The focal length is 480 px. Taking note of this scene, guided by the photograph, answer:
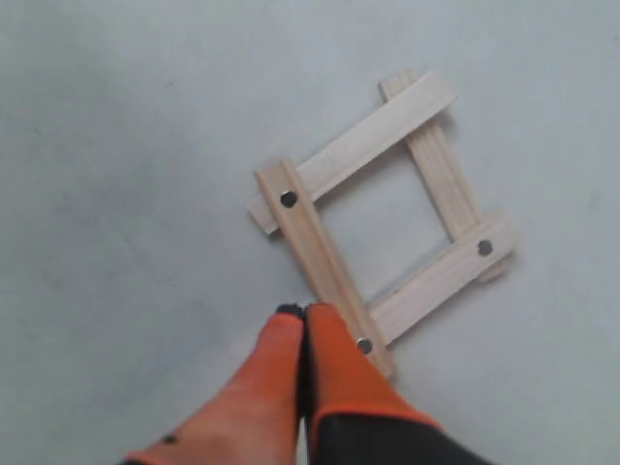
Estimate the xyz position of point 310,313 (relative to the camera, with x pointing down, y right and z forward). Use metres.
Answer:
(0.023, 0.000, 0.110)

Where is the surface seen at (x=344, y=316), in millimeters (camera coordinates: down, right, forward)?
(47, 16, 219)

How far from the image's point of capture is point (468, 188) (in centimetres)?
22.9

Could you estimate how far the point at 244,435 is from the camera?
0.211 ft

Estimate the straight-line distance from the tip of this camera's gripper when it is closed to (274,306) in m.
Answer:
0.11

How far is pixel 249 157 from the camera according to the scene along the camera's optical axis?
0.729ft

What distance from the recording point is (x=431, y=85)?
221 mm

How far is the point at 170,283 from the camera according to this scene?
0.714 feet

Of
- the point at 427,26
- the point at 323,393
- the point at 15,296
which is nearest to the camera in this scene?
the point at 323,393

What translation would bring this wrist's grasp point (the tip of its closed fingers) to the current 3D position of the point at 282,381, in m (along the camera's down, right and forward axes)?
(-0.003, -0.004, -0.039)

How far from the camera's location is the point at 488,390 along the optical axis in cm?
23.8

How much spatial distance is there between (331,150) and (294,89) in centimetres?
3.5

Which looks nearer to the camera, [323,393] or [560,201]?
[323,393]

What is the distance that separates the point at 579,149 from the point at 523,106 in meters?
0.04

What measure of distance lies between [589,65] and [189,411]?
26.1 centimetres

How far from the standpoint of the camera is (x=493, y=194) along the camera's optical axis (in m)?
0.24

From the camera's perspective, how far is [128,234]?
0.705 ft

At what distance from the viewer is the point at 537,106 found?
244 mm

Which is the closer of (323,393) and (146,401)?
(323,393)

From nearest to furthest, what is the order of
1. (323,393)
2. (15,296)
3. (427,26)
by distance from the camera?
(323,393) → (15,296) → (427,26)

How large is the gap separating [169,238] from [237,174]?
43 mm

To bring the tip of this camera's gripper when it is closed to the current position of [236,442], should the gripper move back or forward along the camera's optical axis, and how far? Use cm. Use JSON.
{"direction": "back", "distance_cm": 5.8}

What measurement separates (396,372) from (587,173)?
14.1cm

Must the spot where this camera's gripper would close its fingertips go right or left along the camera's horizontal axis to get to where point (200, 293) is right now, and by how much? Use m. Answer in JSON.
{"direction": "left", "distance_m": 0.049}

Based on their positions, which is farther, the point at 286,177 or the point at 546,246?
the point at 546,246

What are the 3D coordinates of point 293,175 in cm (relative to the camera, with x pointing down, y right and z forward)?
(-1.7, -0.7, 21.4)

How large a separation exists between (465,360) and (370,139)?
0.389ft
